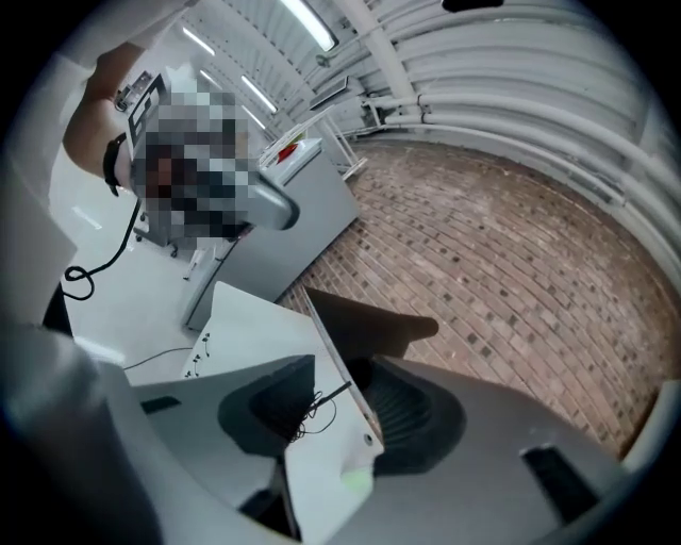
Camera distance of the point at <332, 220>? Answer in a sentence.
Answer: The point at <332, 220> has a depth from the camera of 101.1 cm.
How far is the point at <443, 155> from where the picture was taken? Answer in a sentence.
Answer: From where the picture was taken, the point at <443, 155> is about 99.5 cm away.
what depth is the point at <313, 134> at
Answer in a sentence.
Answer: The range from the camera to the point at <313, 134> is 110.6 cm.
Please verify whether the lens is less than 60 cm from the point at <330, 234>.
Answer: no
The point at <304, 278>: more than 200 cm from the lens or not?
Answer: no
